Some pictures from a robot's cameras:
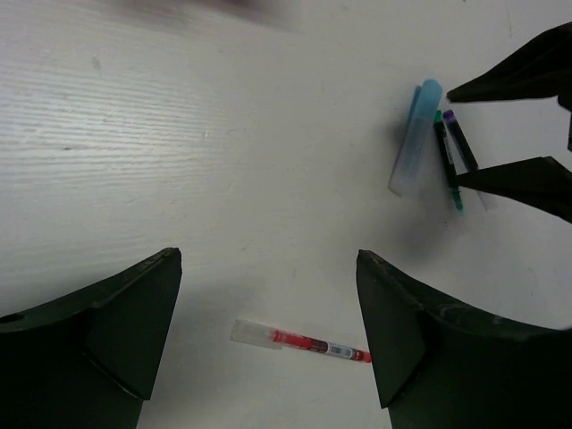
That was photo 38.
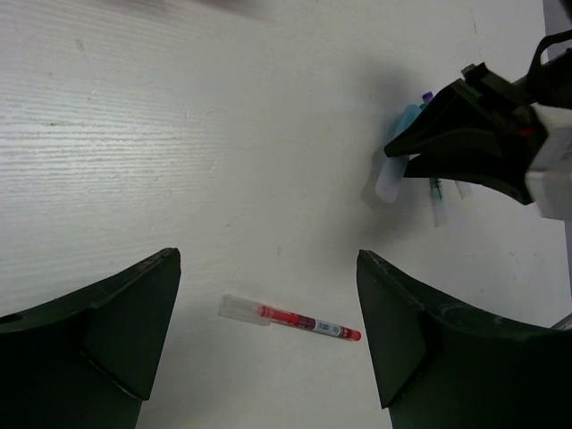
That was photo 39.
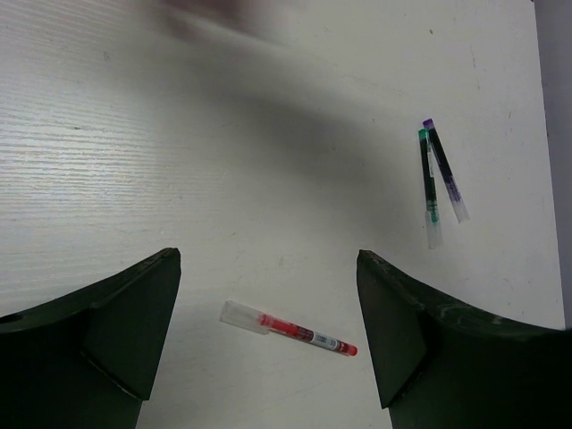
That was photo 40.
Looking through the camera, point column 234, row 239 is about 0.267 m away.
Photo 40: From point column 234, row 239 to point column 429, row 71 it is 0.350 m.
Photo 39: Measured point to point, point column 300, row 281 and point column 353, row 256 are 0.065 m apart.
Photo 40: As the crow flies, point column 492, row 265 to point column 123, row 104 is 0.514 m.
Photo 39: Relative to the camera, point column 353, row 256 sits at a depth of 0.328 m.
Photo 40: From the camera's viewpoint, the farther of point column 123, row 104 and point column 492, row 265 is point column 492, row 265.
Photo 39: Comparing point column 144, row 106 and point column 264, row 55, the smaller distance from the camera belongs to point column 144, row 106.
